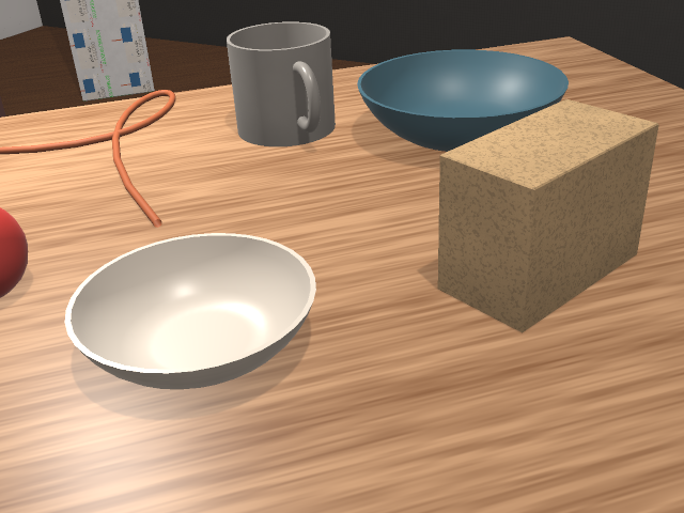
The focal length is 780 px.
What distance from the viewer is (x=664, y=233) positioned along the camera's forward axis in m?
0.522

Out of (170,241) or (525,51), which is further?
(525,51)

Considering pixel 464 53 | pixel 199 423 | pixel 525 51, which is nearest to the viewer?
pixel 199 423

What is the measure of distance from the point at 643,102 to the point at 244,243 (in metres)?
0.451

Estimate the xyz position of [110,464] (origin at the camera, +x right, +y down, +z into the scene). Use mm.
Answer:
(-109, 97, 366)

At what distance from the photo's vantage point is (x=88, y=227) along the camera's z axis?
0.571m

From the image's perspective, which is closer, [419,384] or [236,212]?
[419,384]

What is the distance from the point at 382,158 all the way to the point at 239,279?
223 mm

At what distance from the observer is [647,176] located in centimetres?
46.9

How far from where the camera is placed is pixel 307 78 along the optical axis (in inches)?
24.70

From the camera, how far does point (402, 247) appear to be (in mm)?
524

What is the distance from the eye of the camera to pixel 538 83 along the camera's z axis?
27.22 inches

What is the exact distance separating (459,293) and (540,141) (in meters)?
0.099

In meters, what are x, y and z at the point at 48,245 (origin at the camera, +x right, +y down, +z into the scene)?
(-0.207, -0.008, 0.551)

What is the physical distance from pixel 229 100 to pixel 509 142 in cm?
42.0

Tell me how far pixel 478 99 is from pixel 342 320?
349 mm

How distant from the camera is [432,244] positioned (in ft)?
1.724

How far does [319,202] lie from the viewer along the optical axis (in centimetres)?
58.7

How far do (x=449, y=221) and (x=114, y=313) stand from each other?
7.80 inches

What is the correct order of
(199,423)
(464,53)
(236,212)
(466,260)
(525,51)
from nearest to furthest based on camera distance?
(199,423) → (466,260) → (236,212) → (464,53) → (525,51)

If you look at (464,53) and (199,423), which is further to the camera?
(464,53)

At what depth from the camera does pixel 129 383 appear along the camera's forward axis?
1.364ft

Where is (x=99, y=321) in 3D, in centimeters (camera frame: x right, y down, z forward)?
(-13.5, 3.6, 43.3)
